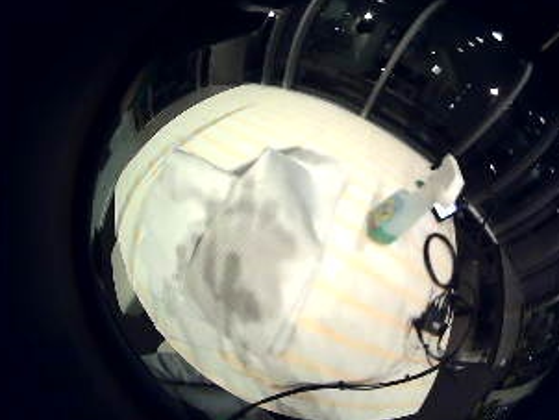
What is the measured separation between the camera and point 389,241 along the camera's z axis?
0.230m

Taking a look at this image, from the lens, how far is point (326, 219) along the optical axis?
26.6cm

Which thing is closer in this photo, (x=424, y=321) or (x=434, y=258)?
(x=424, y=321)

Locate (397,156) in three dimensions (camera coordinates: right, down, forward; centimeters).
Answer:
(39.2, -19.9, 39.3)

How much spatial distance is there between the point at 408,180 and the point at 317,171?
0.983ft

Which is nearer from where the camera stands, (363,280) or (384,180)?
(363,280)

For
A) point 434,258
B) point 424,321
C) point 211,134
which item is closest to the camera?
point 424,321

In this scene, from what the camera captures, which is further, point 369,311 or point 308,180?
point 308,180

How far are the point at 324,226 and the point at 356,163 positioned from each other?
0.214m

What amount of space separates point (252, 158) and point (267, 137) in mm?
88

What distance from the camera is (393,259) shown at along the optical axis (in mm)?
227

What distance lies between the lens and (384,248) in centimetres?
23.9

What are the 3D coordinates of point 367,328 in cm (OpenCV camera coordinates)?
(13.0, 20.3, 17.1)

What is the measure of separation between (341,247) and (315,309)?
117 mm

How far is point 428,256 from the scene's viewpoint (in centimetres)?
21.7

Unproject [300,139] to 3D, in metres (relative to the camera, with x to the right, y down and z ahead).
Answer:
(0.048, -0.193, 0.388)

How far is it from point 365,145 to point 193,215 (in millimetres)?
493

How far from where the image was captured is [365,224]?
0.265 meters

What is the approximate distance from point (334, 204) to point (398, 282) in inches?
8.17

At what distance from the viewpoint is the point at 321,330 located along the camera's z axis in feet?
0.587

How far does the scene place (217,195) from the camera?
9.54 inches

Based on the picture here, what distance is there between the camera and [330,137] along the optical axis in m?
0.406

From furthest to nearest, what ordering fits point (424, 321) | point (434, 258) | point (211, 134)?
1. point (211, 134)
2. point (434, 258)
3. point (424, 321)
